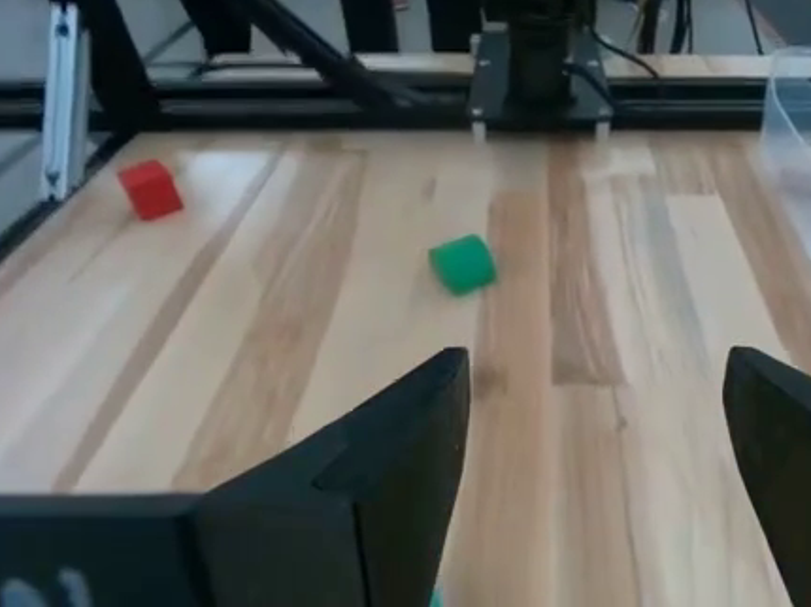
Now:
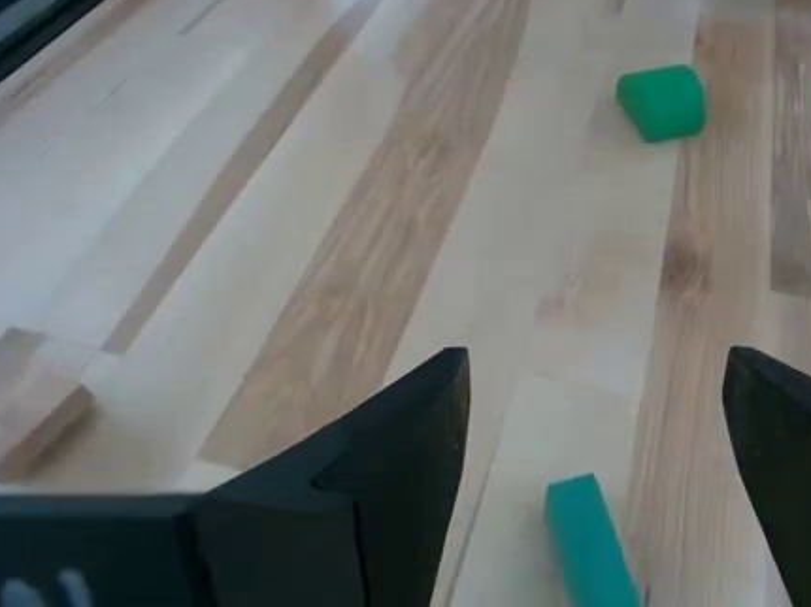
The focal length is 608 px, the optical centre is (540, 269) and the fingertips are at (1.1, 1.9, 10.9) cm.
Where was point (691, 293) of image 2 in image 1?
[493, 400]
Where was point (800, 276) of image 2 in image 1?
[573, 370]
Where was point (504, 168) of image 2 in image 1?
[345, 336]
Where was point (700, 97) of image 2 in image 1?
[489, 256]
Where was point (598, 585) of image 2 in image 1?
out of view
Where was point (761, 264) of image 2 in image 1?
[544, 368]
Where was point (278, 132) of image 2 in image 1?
[160, 343]
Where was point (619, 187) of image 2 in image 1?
[435, 333]
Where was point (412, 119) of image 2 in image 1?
[269, 313]
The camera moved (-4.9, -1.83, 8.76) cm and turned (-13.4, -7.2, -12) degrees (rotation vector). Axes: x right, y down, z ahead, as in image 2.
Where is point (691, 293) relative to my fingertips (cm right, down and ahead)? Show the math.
Same point in image 1: (493, 400)
Lens distortion: small
Without the rotation = (493, 400) rotated by (13.4, 7.2, 12) degrees = (559, 252)
Disparity in x = 559 - 691 = -132 px
Pixels from centre = 559 - 540 = 19 px
Depth = (focal length * move right - pixels from centre * move ahead) / disparity = (608 * (-4.9) - 19 * 8.76) / (-132) = (-2979.2 - 166.44) / (-132) = -3145.64 / (-132) = 23.8 cm
Right of the camera = (x - centre x) * depth / focal length = (691 - 540) * 23.8 / 608 = 5.9 cm
Down from the camera = (y - centre y) * depth / focal length = (293 - 269) * 23.8 / 608 = 0.9 cm
Offset = (right, down, depth) - fingertips = (5.9, 0.9, 23.8) - (1.1, 1.9, 10.9) = (4.8, -1.0, 12.9) cm
Between the fingers? no
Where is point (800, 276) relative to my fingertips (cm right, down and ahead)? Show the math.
Same point in image 1: (573, 370)
Lens distortion: small
Without the rotation = (573, 370) rotated by (13.4, 7.2, 12) degrees = (642, 241)
Disparity in x = 642 - 800 = -158 px
Pixels from centre = 642 - 540 = 102 px
Depth = (focal length * move right - pixels from centre * move ahead) / disparity = (608 * (-4.9) - 102 * 8.76) / (-158) = (-2979.2 - 893.52) / (-158) = -3872.72 / (-158) = 24.5 cm
Right of the camera = (x - centre x) * depth / focal length = (800 - 540) * 24.5 / 608 = 10.5 cm
Down from the camera = (y - centre y) * depth / focal length = (276 - 269) * 24.5 / 608 = 0.3 cm
Offset = (right, down, depth) - fingertips = (10.5, 0.3, 24.5) - (1.1, 1.9, 10.9) = (9.4, -1.6, 13.6) cm
Between the fingers? no
